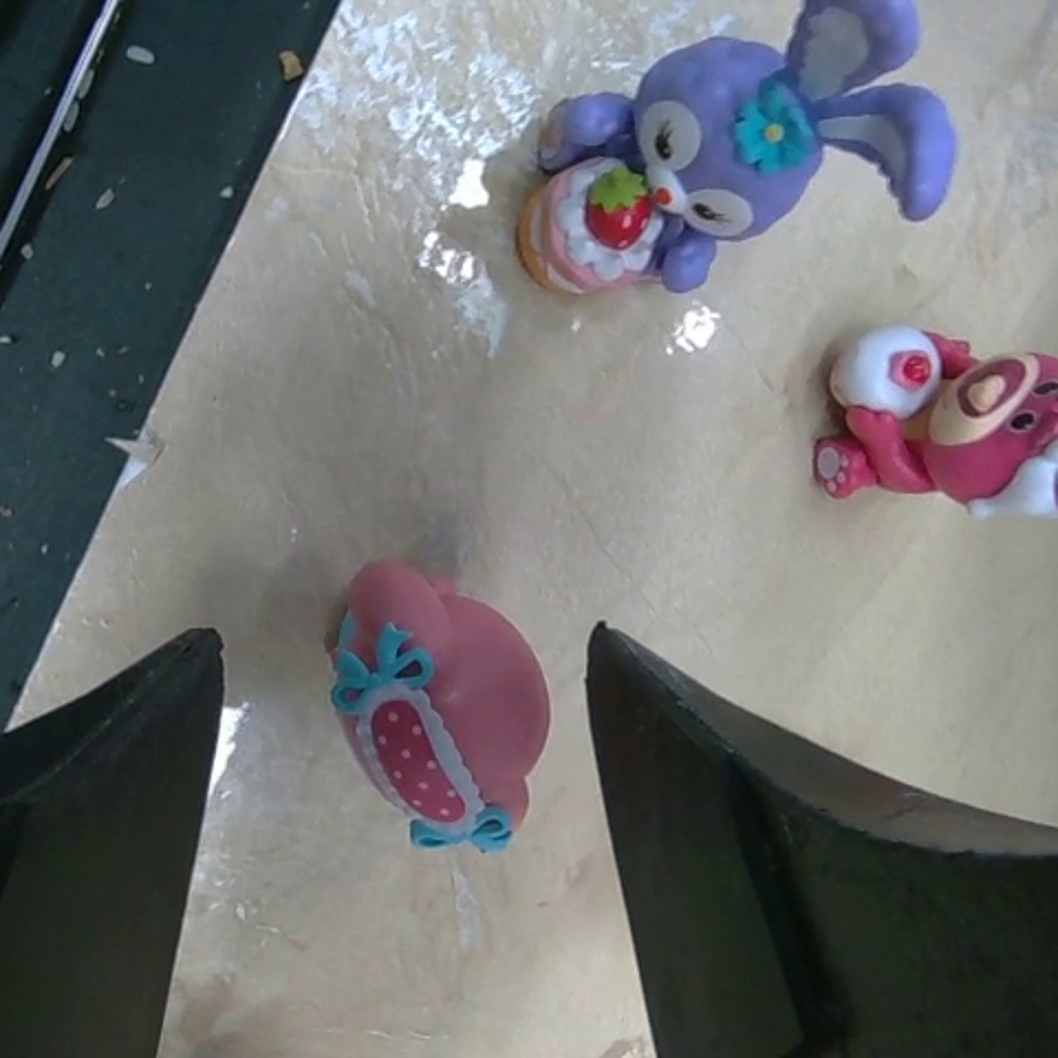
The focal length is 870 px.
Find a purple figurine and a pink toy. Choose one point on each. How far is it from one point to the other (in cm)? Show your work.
Purple figurine: pixel (728, 126), depth ≈ 14.7 cm
Pink toy: pixel (439, 693), depth ≈ 14.6 cm
Offset across the image ≈ 10.8 cm
Depth offset = 14.7 - 14.6 = 0.1 cm
Distance = √(offset across the image² + depth offset²) = √(10.8² + 0.1²) = 10.8 cm
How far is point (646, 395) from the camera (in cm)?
20.9
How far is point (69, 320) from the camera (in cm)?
18.7
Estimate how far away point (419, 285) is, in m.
0.190
